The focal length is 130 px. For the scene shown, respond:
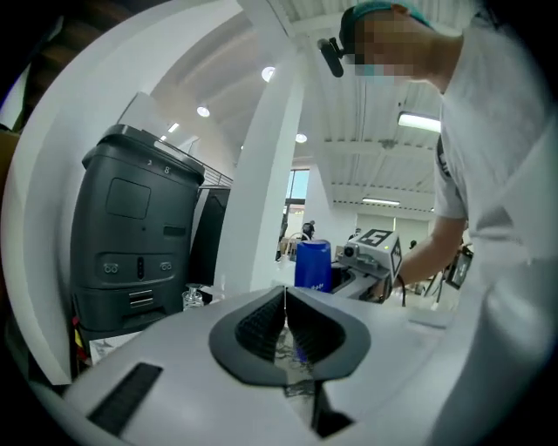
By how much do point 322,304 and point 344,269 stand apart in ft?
0.496

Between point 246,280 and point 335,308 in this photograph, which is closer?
point 335,308

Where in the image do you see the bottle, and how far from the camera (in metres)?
[314,264], 0.140 metres

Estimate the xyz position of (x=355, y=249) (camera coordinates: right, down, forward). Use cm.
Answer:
(12.6, 4.9, 20.8)

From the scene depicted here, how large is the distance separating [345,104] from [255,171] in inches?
69.37

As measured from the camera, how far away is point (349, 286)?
6.13 inches

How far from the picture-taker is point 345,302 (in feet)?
0.227

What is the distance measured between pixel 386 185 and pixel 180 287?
14.684 feet

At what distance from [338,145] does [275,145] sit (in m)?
2.041

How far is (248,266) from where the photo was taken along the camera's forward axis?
548 mm

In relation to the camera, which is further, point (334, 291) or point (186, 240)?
point (186, 240)

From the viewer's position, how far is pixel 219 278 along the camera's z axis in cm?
61.6

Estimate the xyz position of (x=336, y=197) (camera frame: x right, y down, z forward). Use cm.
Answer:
(208.1, -91.9, 474.0)

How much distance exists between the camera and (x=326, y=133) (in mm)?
1923

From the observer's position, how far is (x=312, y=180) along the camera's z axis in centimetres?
573.8

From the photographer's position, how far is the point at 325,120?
5.418 ft

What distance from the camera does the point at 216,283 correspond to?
0.621 m

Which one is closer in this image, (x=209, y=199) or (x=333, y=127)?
(x=209, y=199)

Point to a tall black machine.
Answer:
[131, 235]
